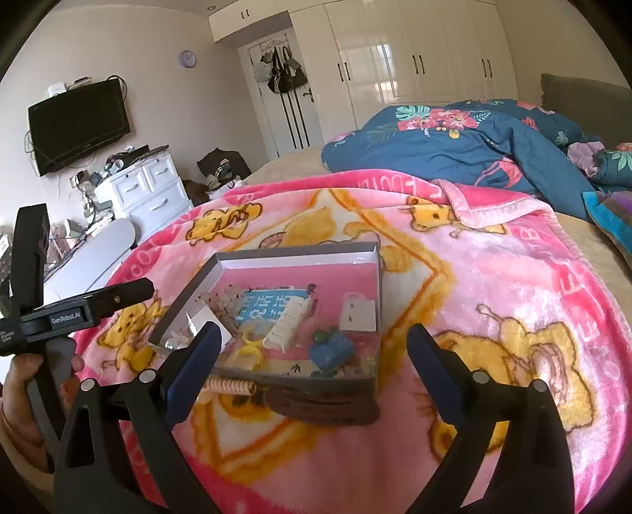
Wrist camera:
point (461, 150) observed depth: 46.4 centimetres
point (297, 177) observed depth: 98.1 centimetres
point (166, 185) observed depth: 136.1 centimetres
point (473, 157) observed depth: 46.6 centimetres
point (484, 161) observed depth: 46.3 centimetres
